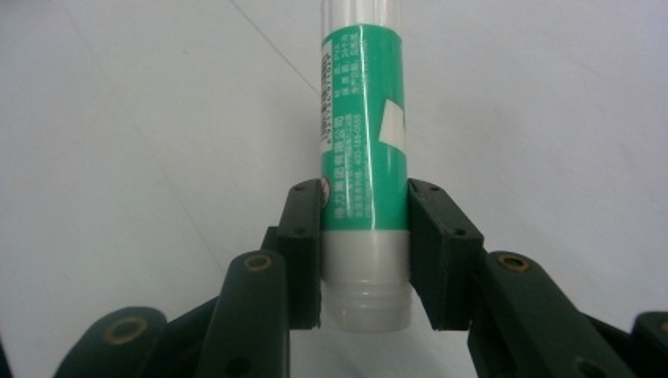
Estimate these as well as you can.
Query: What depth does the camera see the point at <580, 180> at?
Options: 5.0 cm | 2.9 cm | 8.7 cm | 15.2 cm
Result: 15.2 cm
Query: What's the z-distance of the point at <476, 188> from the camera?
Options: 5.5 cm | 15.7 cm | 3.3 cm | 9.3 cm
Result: 15.7 cm
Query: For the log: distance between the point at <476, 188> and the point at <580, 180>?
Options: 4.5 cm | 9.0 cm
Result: 4.5 cm
